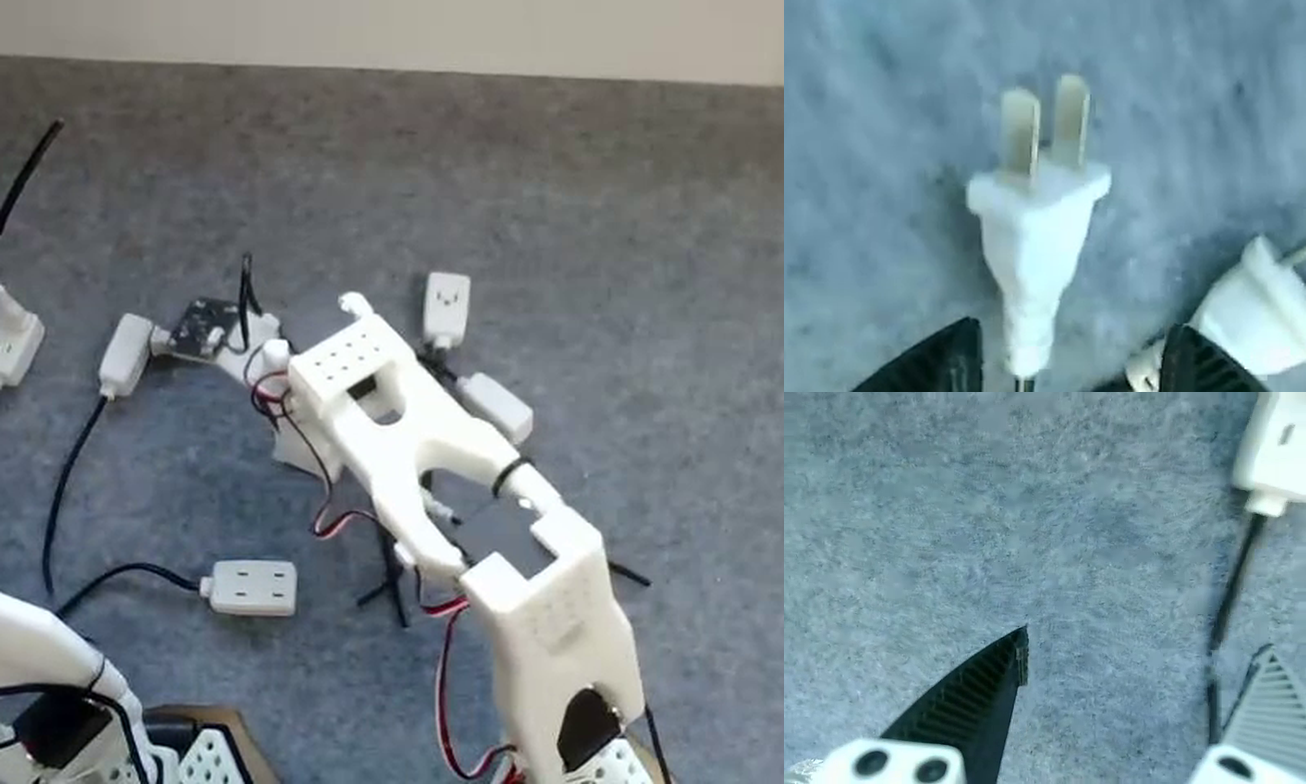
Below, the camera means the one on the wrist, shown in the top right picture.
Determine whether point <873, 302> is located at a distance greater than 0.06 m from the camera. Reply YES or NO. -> YES
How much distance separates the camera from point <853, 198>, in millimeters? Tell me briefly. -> Point <853, 198> has a depth from the camera of 109 mm.
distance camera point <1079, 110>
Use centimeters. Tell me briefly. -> The z-distance from the camera to point <1079, 110> is 10.3 cm.
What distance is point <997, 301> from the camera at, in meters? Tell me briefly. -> In camera coordinates, point <997, 301> has a depth of 0.118 m.
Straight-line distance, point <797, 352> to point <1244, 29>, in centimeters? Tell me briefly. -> A string stretched from point <797, 352> to point <1244, 29> would measure 9.7 cm.
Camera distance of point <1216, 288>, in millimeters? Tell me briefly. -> The depth of point <1216, 288> is 117 mm.
